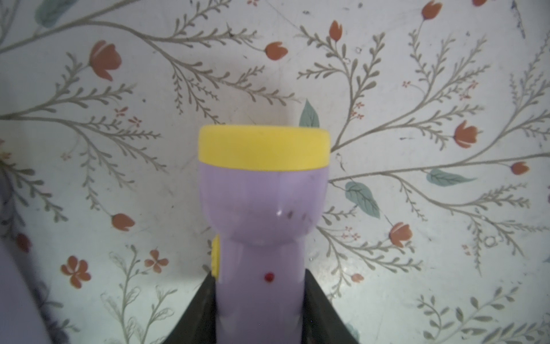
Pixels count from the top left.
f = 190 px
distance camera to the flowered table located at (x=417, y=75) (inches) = 3.5
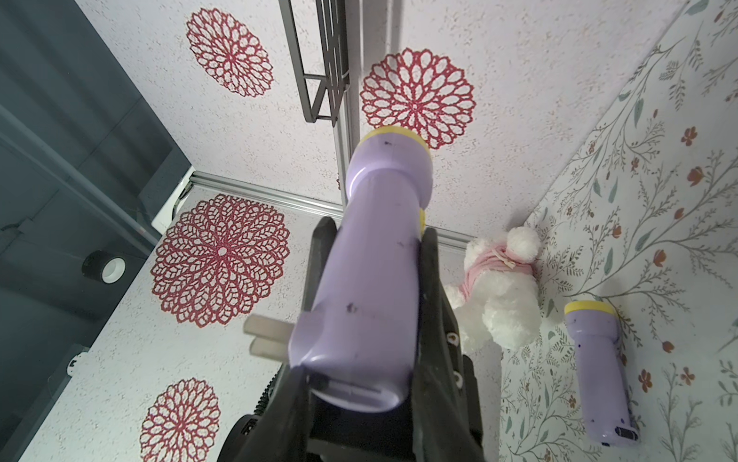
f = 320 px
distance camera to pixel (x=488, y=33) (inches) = 17.1
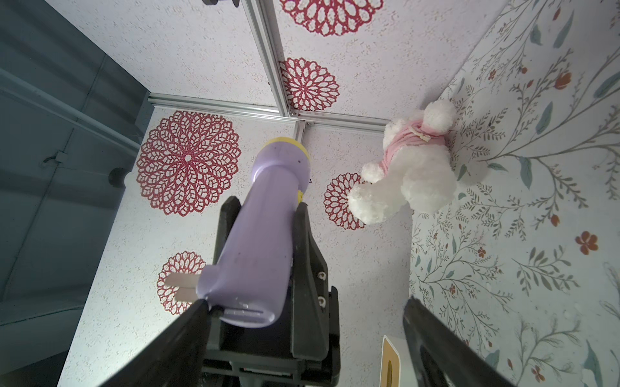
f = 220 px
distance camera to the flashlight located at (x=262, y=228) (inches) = 4.3
